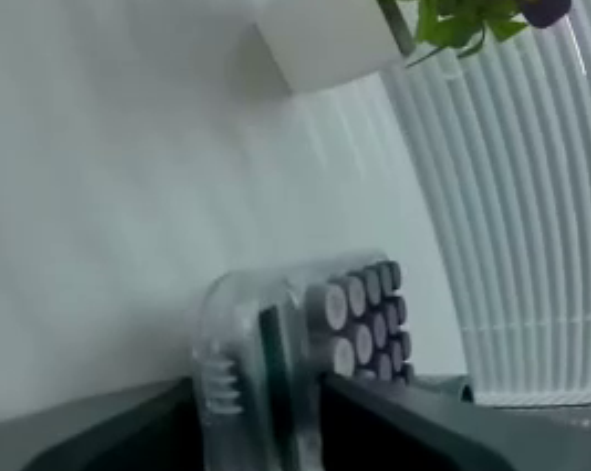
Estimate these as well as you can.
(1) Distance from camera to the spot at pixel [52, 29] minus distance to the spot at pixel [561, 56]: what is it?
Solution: -21.0cm
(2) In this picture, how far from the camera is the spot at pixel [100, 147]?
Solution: 8.9cm
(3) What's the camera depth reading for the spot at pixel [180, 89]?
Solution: 11.8cm
